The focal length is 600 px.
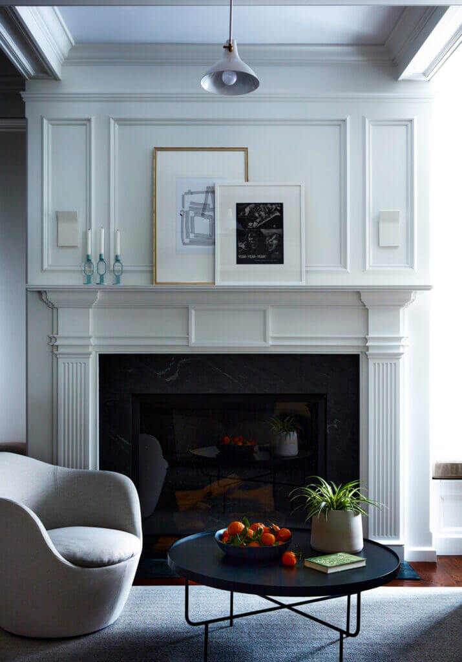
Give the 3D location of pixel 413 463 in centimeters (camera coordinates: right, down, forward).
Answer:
(108, 78, 356)

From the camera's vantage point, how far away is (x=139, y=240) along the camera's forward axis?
11.5ft

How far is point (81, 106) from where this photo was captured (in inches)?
137

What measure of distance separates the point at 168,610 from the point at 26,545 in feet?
2.72

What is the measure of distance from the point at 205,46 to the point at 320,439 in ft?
7.83

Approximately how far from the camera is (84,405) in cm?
349

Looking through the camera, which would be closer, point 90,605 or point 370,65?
point 90,605

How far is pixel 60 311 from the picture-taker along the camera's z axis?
3.48m

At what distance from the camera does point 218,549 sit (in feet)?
8.16

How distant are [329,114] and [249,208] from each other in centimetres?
72

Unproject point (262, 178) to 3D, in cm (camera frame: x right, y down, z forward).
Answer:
(18, -90, 353)

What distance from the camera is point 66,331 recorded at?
11.4 ft

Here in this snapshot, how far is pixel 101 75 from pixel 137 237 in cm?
97

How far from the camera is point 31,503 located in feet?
9.80

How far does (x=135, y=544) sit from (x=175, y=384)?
1.08 meters

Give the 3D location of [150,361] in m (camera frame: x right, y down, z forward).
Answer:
(-0.48, 0.18, 3.58)

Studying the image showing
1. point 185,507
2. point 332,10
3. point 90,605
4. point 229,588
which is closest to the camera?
point 229,588

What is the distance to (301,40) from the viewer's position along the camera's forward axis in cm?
341

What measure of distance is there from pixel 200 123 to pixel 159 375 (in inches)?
59.0

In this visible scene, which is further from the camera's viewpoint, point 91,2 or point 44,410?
point 44,410

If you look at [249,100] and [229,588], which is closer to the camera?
[229,588]

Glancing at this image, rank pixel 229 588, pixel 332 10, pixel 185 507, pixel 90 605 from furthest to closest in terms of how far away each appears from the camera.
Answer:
pixel 185 507, pixel 332 10, pixel 90 605, pixel 229 588

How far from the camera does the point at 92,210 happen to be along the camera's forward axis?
3.49 m
